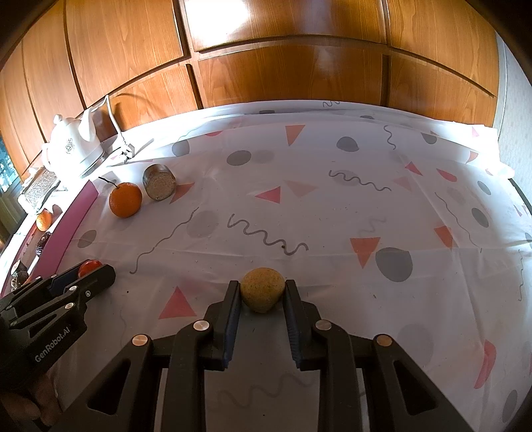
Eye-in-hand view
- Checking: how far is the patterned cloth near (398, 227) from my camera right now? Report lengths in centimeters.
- 14.3cm
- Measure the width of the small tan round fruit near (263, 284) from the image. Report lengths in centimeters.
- 2.3cm
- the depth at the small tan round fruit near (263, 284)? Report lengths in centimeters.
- 11.0cm
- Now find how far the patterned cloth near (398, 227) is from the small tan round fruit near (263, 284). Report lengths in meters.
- 0.122m
